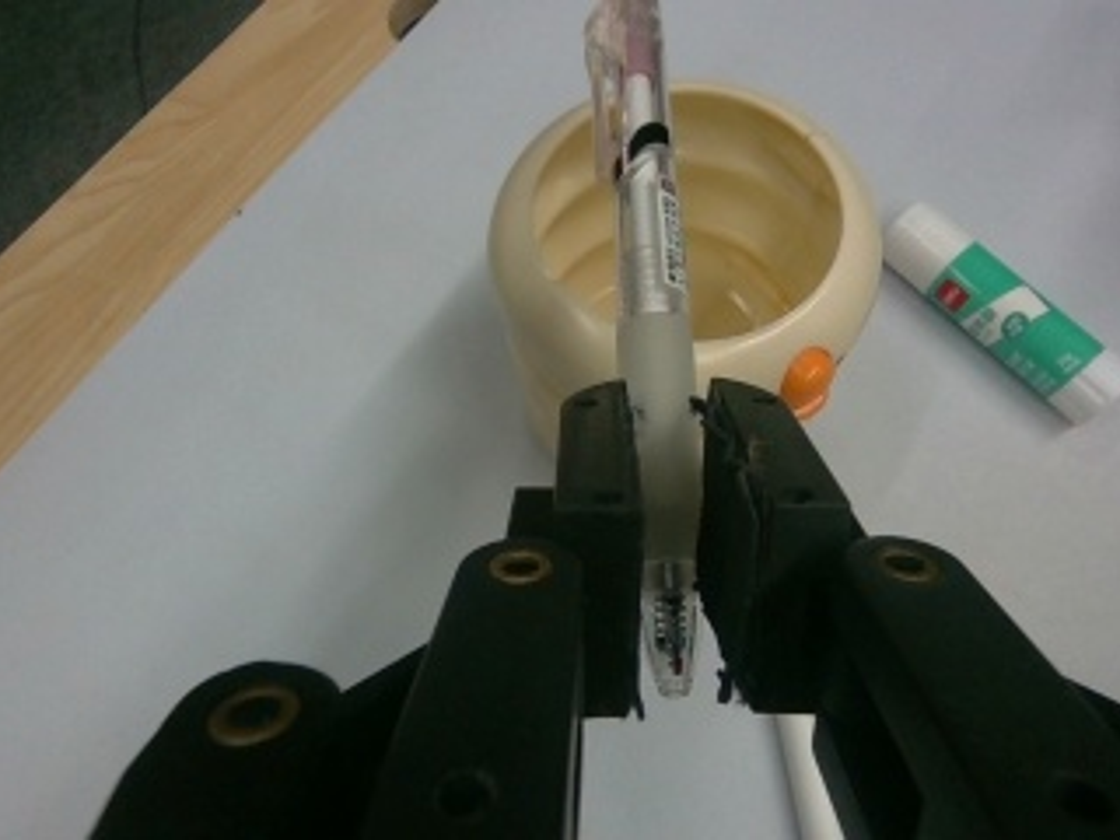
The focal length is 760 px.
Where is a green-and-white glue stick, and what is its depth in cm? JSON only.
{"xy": [1044, 348], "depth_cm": 25.9}
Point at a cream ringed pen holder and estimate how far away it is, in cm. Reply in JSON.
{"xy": [771, 194], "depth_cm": 22.9}
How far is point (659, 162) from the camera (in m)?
0.10
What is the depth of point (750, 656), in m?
0.08
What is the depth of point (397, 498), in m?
0.27
